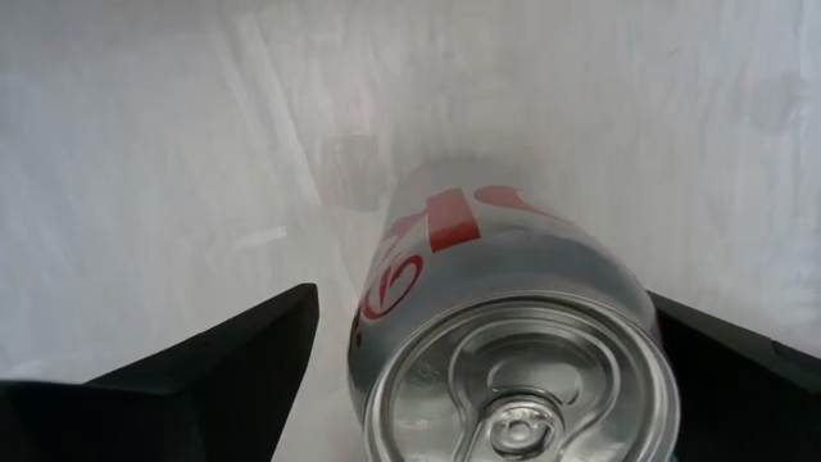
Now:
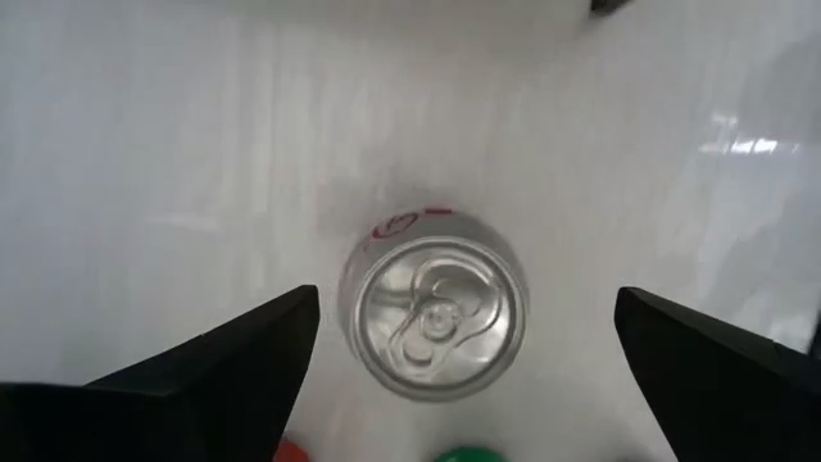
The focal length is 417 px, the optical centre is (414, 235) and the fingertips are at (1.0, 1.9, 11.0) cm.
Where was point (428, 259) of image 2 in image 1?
[464, 335]
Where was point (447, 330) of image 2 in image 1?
[535, 437]
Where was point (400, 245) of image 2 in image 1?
[406, 340]
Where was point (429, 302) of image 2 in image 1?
[490, 408]
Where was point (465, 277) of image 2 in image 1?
[542, 342]
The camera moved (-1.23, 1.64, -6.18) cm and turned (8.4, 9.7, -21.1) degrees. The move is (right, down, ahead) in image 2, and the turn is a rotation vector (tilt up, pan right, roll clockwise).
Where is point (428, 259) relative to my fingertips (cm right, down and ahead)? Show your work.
In image 1: (464, 335)
Lens distortion: small
Without the rotation = (464, 335) rotated by (-8.4, -9.7, 21.1) degrees = (342, 400)
Disparity in y = 400 − 259 = 141 px
Pixels from centre = 400 − 235 = 165 px
Depth = (focal length × move down − pixels from centre × move ahead) ÷ disparity = (417 × 1.64 − 165 × (-6.18)) ÷ 141 = (683.88 − (-1019.7)) ÷ 141 = 1703.58 ÷ 141 = 12.1 cm
Right of the camera = (x − centre x) × depth ÷ focal length = (428 − 414) × 12.1 ÷ 417 = 0.4 cm
Down from the camera = (y − centre y) × depth ÷ focal length = (259 − 235) × 12.1 ÷ 417 = 0.7 cm
From the fingertips = (right, down, depth) − fingertips = (0.4, 0.7, 12.1) − (1.0, 1.9, 11.0) = (-0.6, -1.2, 1.1) cm
Between the fingers? maybe
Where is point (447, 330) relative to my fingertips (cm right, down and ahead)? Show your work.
In image 1: (535, 437)
Lens distortion: small
Without the rotation = (535, 437) rotated by (-8.4, -9.7, 21.1) degrees = (373, 533)
Disparity in y = 533 − 330 = 203 px
Pixels from centre = 533 − 235 = 298 px
Depth = (focal length × move down − pixels from centre × move ahead) ÷ disparity = (417 × 1.64 − 298 × (-6.18)) ÷ 203 = (683.88 − (-1841.64)) ÷ 203 = 2525.52 ÷ 203 = 12.4 cm
Right of the camera = (x − centre x) × depth ÷ focal length = (447 − 414) × 12.4 ÷ 417 = 1.0 cm
Down from the camera = (y − centre y) × depth ÷ focal length = (330 − 235) × 12.4 ÷ 417 = 2.8 cm
From the fingertips = (right, down, depth) − fingertips = (1.0, 2.8, 12.4) − (1.0, 1.9, 11.0) = (0.0, 0.9, 1.4) cm
Between the fingers? maybe
